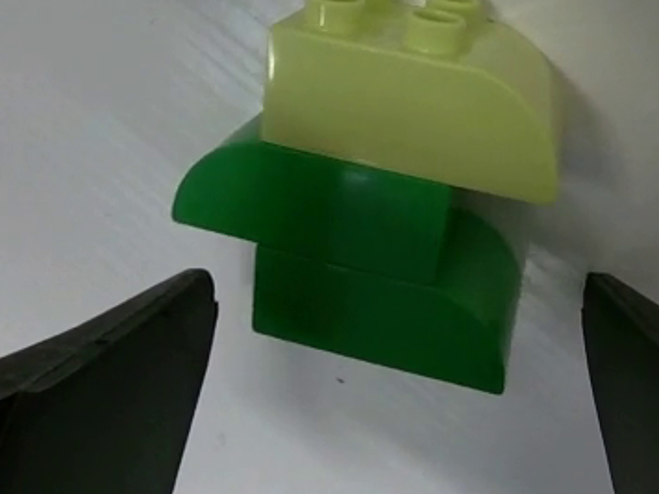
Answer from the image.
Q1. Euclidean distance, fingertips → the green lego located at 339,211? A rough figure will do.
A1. The gap is 0.04m.

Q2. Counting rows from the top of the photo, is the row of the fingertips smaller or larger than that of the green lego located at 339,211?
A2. The row number is larger for the fingertips.

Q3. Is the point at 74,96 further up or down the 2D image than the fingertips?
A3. The point at 74,96 is further up in the 2D image.

